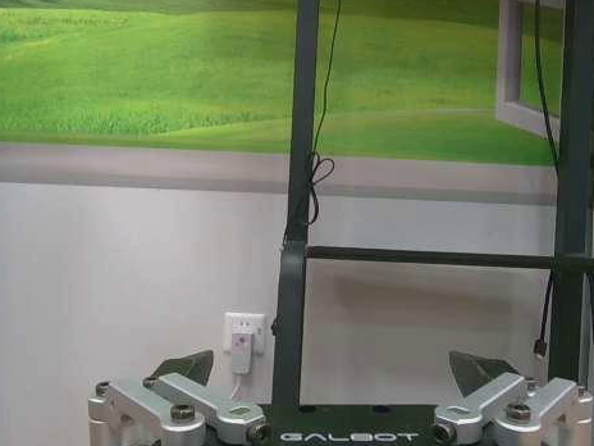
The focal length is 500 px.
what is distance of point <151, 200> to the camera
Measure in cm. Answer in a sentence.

Point <151, 200> sits 107.1 cm from the camera.

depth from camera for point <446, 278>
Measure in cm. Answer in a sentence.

Point <446, 278> sits 106.6 cm from the camera.

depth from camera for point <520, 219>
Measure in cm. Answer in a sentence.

From where the picture was taken, point <520, 219> is about 107.0 cm away.

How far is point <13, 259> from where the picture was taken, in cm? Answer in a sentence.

The camera sees point <13, 259> at a depth of 106.9 cm.

